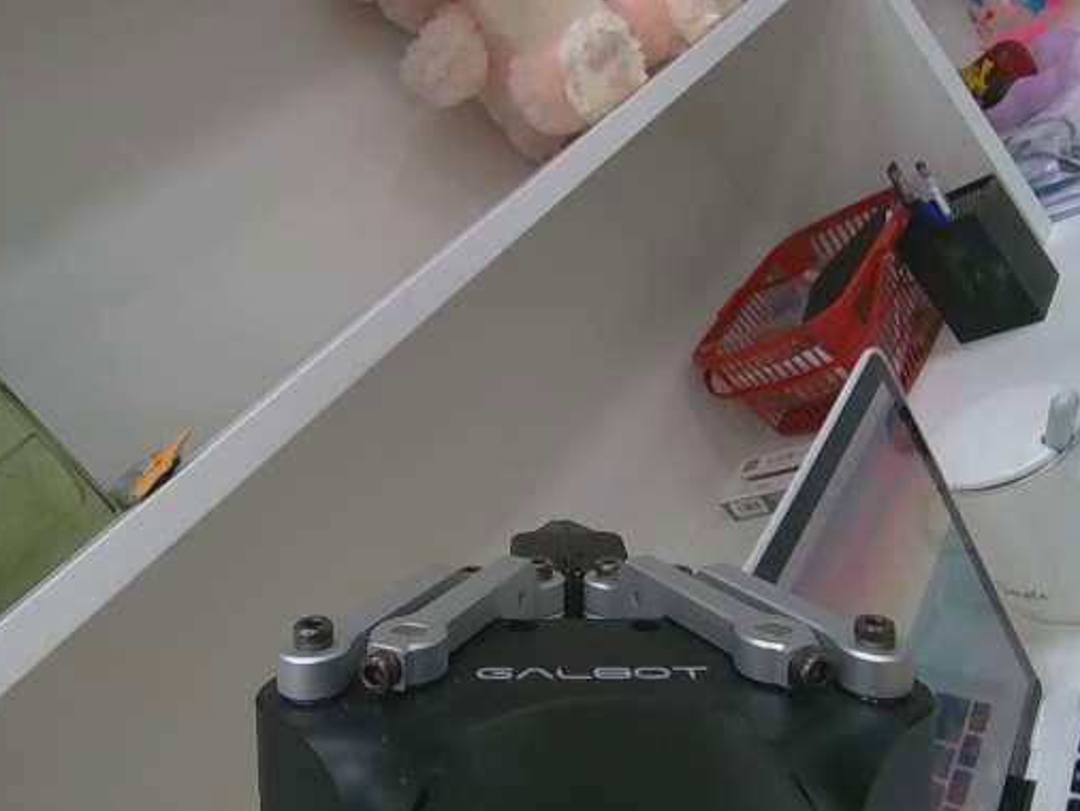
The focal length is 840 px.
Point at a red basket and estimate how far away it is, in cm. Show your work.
Location: (786, 372)
Endpoints: (704, 377), (915, 279)
Size in pixels = sqrt((915 - 704)^2 + (377 - 279)^2) = 233 px
Real size: about 20.4 cm
Distance from the camera = focal length * real size / size in pixels = 840 * 20.4 / 233 = 73.5 cm
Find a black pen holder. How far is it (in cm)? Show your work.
Location: (985, 272)
Endpoints: (952, 222), (1021, 325)
Size in pixels = sqrt((1021 - 952)^2 + (325 - 222)^2) = 124 px
Real size: about 10.3 cm
Distance from the camera = focal length * real size / size in pixels = 840 * 10.3 / 124 = 69.8 cm
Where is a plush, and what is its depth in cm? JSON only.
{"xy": [521, 1], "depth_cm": 64.1}
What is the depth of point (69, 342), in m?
0.517
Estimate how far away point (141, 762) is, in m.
0.476
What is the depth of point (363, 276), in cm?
64.3
